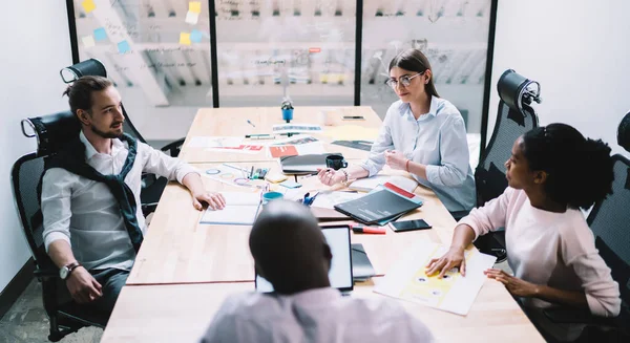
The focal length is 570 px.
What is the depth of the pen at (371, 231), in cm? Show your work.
Opposite edges: (352, 229), (386, 231)
Real size across the line of sight ≈ 11.3 cm
Size in the image = √((386 − 352)² + (231 − 229)²) = 34 px
Distance = focal length × real size / size in the image = 570 × 11.3 / 34 = 189.4 cm
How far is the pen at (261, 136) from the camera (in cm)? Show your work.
Opposite edges: (244, 136), (275, 136)
Real size across the line of sight ≈ 17.0 cm
Size in the image = 275 − 244 = 31 px
Distance = focal length × real size / size in the image = 570 × 17.0 / 31 = 312.6 cm
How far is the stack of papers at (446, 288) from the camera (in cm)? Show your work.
Opposite edges: (374, 290), (495, 257)
Real size across the line of sight ≈ 34.3 cm
Size in the image = √((495 − 374)² + (290 − 257)²) = 125 px
Distance = focal length × real size / size in the image = 570 × 34.3 / 125 = 156.4 cm
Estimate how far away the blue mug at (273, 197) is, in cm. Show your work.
Opposite edges: (262, 202), (283, 194)
Real size across the line of sight ≈ 8.4 cm
Size in the image = √((283 − 262)² + (202 − 194)²) = 22 px
Distance = focal length × real size / size in the image = 570 × 8.4 / 22 = 217.6 cm
